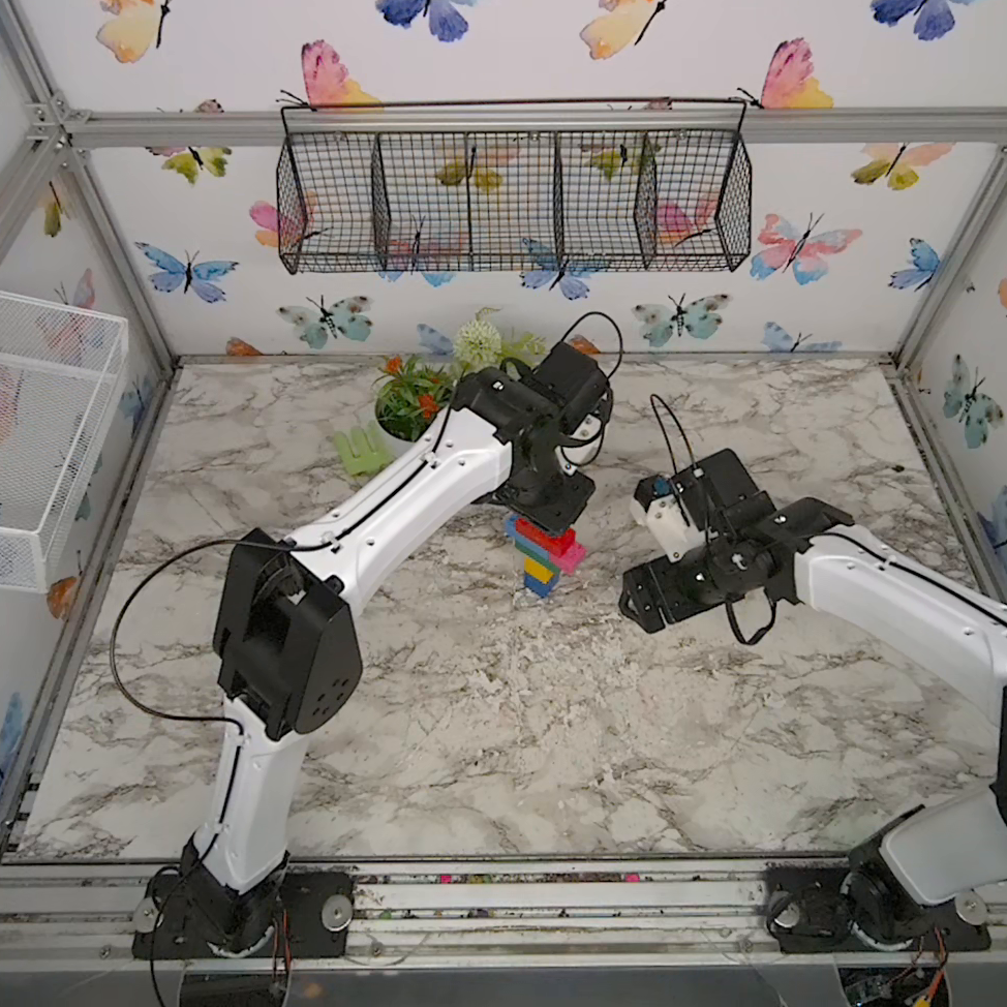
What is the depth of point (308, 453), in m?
1.125
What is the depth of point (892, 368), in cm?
125.2
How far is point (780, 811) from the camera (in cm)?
82.0
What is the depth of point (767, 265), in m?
1.146
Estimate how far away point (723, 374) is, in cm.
122.0
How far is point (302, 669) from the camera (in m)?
0.498
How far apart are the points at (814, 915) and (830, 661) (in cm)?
27.6
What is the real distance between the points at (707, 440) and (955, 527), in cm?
34.9
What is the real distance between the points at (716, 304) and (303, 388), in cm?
65.2
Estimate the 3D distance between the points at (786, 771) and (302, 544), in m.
0.622
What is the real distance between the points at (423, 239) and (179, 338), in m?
0.443
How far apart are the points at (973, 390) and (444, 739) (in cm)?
87.5
